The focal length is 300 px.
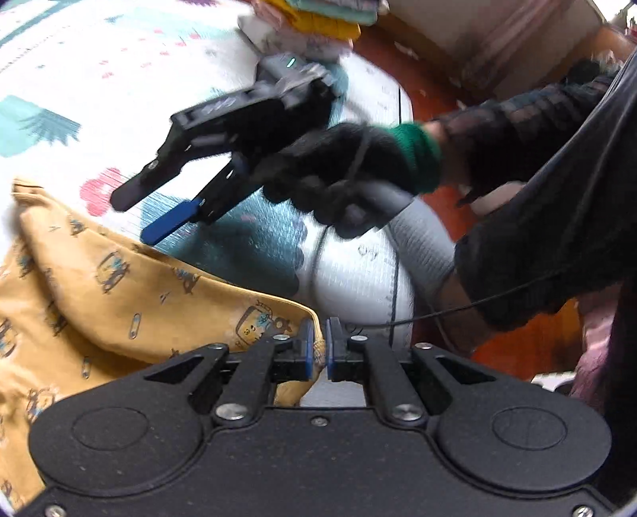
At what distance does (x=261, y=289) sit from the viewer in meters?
0.27

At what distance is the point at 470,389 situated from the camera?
66 mm

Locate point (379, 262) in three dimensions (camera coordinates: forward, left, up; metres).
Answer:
(0.352, -0.071, -0.006)

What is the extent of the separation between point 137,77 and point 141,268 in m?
0.31

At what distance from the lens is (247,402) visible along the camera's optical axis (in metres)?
0.06

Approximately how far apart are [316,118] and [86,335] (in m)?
0.24

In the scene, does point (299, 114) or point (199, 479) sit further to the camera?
point (299, 114)

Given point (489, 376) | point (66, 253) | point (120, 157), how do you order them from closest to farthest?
point (489, 376), point (66, 253), point (120, 157)

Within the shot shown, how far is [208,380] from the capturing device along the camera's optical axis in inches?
3.00

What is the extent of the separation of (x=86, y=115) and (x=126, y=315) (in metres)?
0.27

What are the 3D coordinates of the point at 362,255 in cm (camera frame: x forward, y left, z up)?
(34.5, -5.0, 0.2)

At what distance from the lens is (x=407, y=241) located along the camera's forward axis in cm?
36.4

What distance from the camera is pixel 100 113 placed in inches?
10.11

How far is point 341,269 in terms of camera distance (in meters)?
0.32

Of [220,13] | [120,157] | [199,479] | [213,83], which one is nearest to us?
[199,479]

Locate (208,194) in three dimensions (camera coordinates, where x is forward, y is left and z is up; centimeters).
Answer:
(22.9, 9.3, 5.2)

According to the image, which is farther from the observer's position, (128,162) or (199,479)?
(128,162)

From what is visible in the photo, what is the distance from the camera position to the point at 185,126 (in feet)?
0.46

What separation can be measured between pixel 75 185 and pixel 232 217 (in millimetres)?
176

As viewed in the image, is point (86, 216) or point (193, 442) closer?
point (193, 442)

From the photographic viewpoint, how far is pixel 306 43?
0.46 meters

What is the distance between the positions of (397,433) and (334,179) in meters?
0.17

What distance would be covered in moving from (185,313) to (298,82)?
19.1 cm
